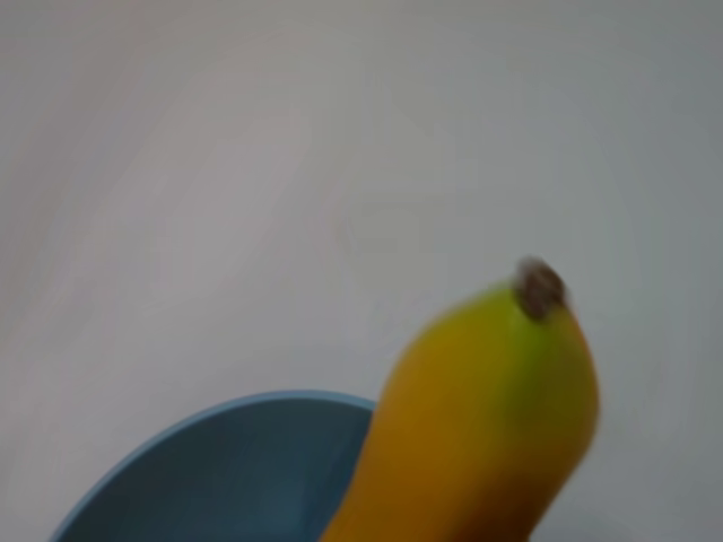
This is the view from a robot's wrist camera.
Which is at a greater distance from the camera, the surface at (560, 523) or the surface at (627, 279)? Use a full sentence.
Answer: Comparing the surface at (560, 523) with the surface at (627, 279), the object at greater depth is the surface at (627, 279).
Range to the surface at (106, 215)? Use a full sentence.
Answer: Along the camera's viewing axis, the surface at (106, 215) is 0.405 metres out.
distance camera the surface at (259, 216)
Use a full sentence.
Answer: The estimated depth of the surface at (259, 216) from the camera is 0.369 metres.
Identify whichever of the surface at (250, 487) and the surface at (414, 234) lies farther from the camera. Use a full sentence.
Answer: In terms of distance to the camera, between the surface at (250, 487) and the surface at (414, 234) the larger belongs to the surface at (414, 234).
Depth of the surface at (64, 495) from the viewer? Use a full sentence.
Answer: The image puts the surface at (64, 495) at a depth of 0.293 metres.
